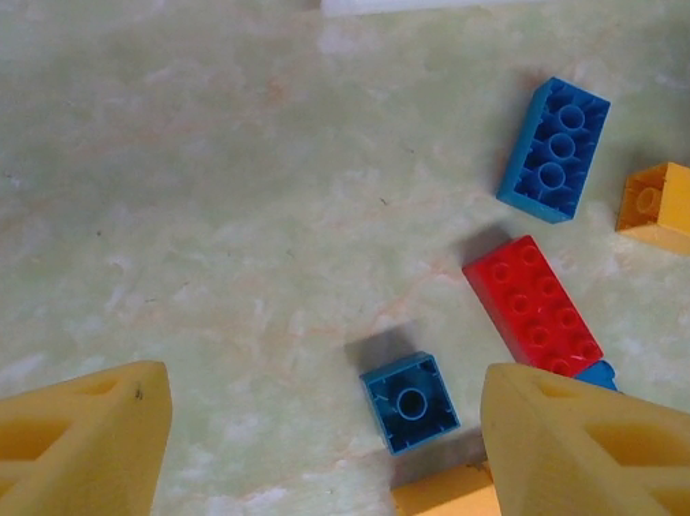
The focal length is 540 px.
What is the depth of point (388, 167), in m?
0.270
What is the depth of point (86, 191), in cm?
25.5
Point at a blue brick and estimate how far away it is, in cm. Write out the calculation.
Position in the image: (552, 157)
Edge pixels: (532, 215), (576, 87)
Size in the image = sqrt((576 - 532)^2 + (215 - 87)^2) = 135 px
Physical size: about 6.8 cm
Depth = focal length * physical size / size in the image = 540 * 6.8 / 135 = 27.2 cm
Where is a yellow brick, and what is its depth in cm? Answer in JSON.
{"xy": [679, 209], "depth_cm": 24.6}
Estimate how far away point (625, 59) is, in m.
0.295
